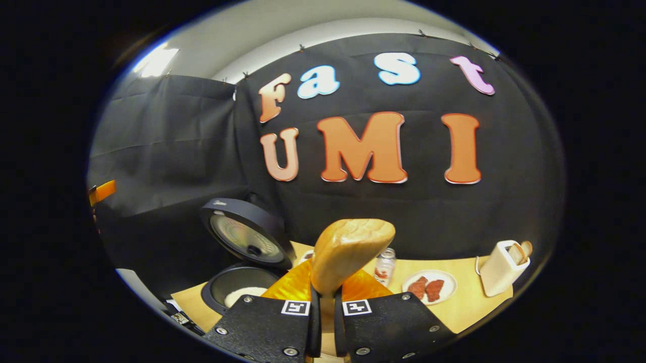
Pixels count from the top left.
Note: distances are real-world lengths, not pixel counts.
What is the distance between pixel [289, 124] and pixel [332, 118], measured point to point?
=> approximately 246 mm
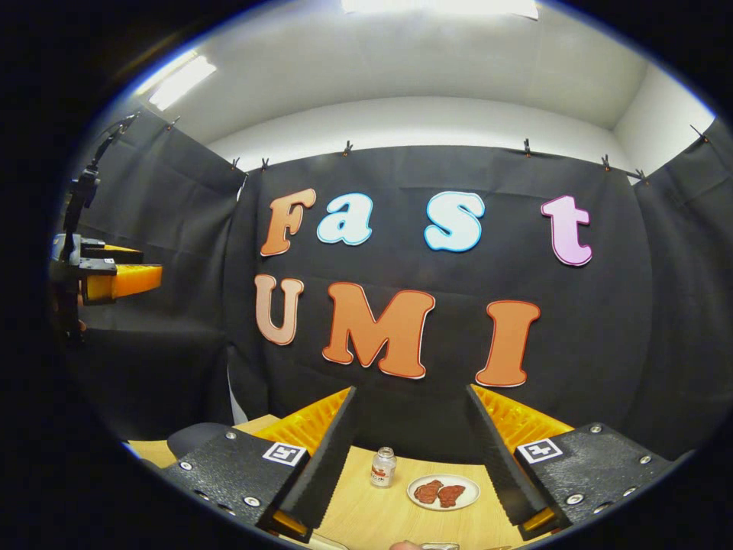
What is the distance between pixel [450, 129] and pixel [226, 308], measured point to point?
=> approximately 1595 mm
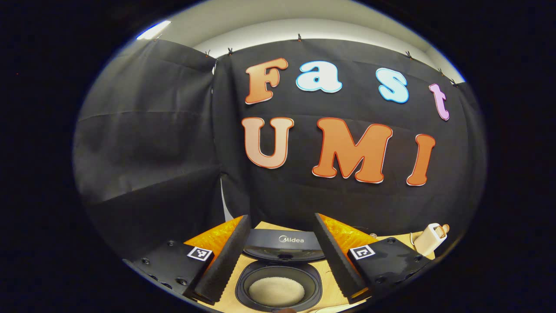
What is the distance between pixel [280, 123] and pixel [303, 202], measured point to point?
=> approximately 506 mm
